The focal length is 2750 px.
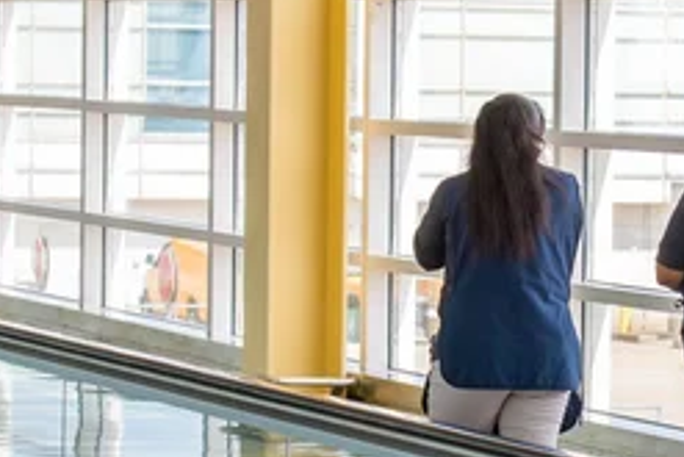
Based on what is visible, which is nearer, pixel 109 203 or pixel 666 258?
pixel 666 258

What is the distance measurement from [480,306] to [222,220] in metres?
10.3

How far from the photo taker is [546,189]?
9.64 metres

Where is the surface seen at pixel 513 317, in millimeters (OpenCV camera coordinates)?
(602, 311, 9626)

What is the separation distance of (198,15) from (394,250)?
3.76m

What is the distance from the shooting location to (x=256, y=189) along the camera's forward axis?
56.4 feet

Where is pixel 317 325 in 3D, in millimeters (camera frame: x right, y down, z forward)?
(-157, 611, 17328)

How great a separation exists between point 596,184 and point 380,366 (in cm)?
248

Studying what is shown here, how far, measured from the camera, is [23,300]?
912 inches

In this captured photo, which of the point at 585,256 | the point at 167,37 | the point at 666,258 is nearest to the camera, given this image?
the point at 666,258

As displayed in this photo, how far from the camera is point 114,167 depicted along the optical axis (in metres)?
21.8

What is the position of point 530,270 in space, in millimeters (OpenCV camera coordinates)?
(662, 146, 9651)

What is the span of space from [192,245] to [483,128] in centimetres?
1230

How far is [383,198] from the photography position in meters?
17.7

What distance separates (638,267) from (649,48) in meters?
1.26

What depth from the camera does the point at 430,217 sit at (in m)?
9.84

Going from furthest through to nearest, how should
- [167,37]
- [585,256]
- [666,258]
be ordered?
[167,37], [585,256], [666,258]

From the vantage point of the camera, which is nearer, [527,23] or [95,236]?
[527,23]

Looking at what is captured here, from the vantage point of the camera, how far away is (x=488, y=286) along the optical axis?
31.7 feet

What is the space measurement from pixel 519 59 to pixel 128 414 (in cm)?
702

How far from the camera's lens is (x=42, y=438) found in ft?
35.1

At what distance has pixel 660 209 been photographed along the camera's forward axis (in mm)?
15824

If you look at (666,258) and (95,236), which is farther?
(95,236)
